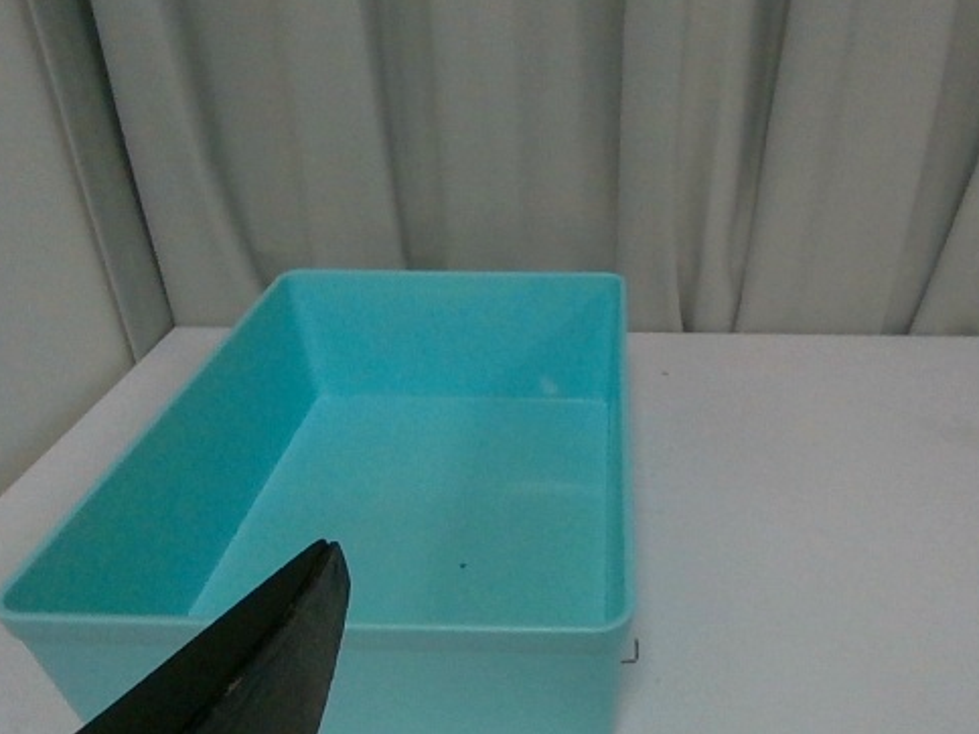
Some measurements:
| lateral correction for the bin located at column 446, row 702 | left |
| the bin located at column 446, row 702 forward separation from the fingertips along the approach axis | 13.1 centimetres |
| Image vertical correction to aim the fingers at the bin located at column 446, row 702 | down |
